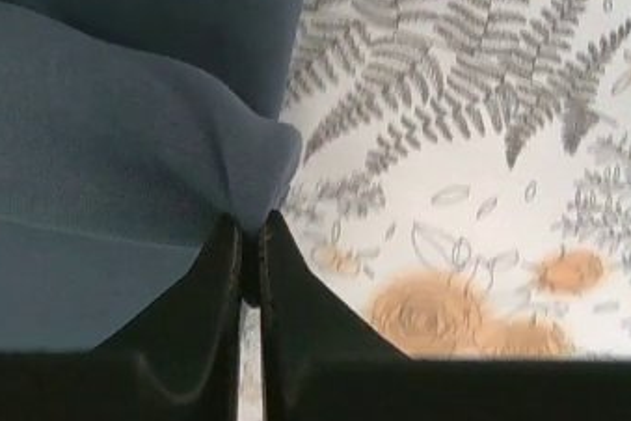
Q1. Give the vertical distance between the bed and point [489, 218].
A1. 0.0 centimetres.

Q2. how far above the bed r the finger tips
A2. 8.8 centimetres.

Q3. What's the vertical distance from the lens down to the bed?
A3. 21.0 centimetres.

